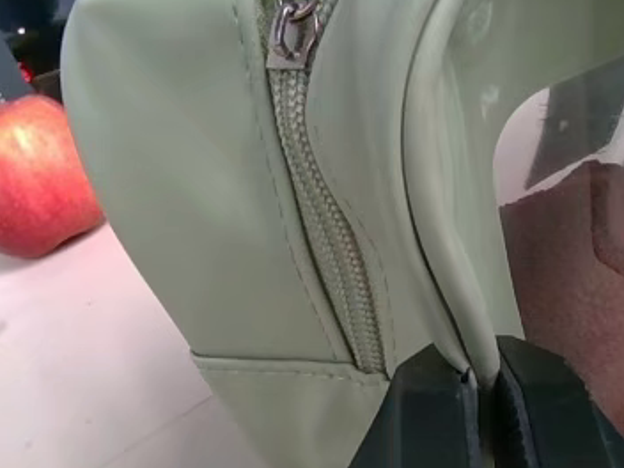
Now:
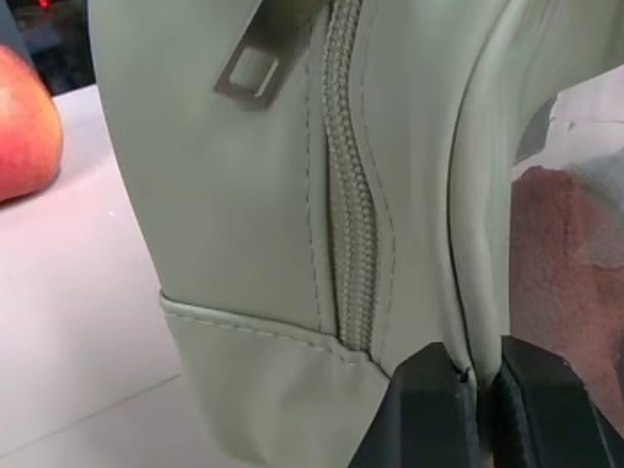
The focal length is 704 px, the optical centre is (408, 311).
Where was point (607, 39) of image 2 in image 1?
moved
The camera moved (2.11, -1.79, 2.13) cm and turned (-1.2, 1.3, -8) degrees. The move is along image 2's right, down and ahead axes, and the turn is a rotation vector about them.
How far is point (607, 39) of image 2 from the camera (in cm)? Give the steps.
Same point in image 1: it moved, so can't triangulate
Depth ≈ 10.2 cm
